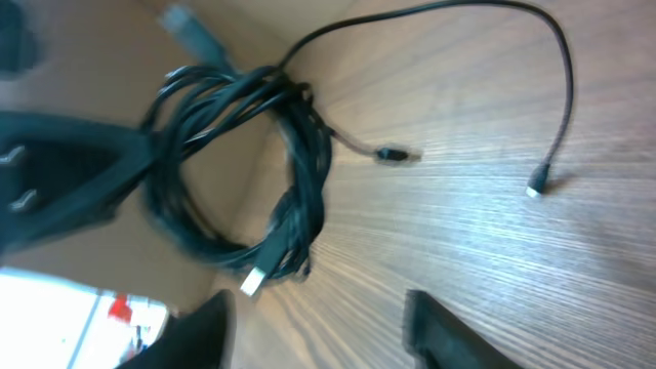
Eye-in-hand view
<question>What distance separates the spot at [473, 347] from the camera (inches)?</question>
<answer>~2.4 inches</answer>
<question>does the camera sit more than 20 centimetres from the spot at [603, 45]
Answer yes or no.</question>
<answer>yes</answer>
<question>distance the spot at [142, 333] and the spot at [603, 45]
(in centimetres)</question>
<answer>~245.4 centimetres</answer>
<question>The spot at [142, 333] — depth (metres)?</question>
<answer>~2.034 metres</answer>
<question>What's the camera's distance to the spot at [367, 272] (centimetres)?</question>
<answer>~37.3 centimetres</answer>
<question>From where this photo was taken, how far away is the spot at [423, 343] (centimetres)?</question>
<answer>~8.8 centimetres</answer>
